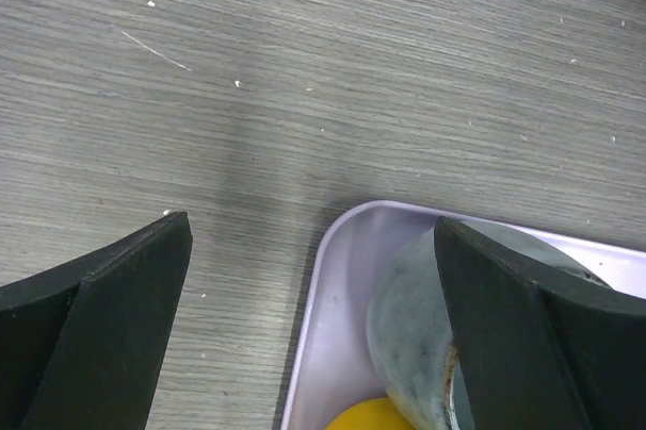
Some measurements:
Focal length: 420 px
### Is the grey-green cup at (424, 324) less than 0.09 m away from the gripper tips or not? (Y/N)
Y

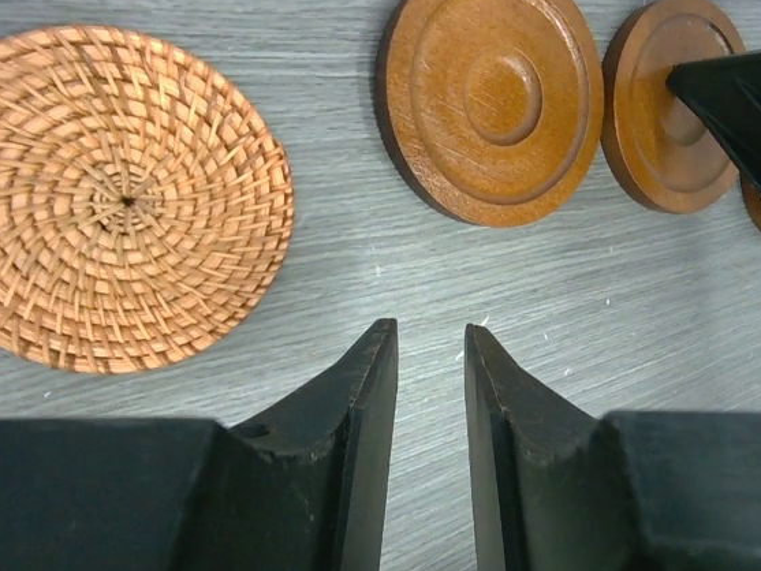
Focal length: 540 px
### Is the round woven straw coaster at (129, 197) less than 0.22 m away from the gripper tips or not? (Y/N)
Y

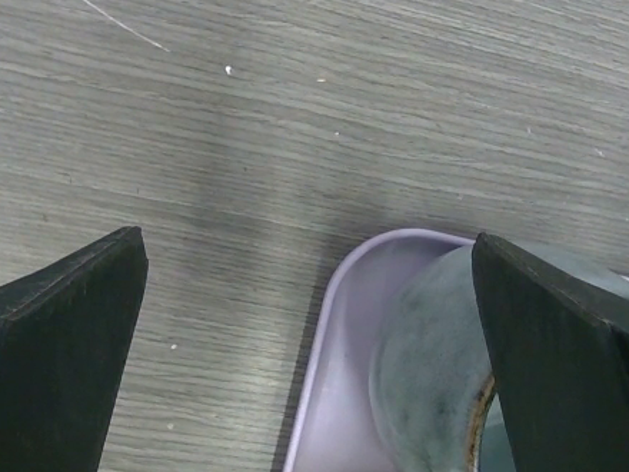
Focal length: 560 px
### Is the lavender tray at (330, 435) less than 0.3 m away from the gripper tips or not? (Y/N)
Y

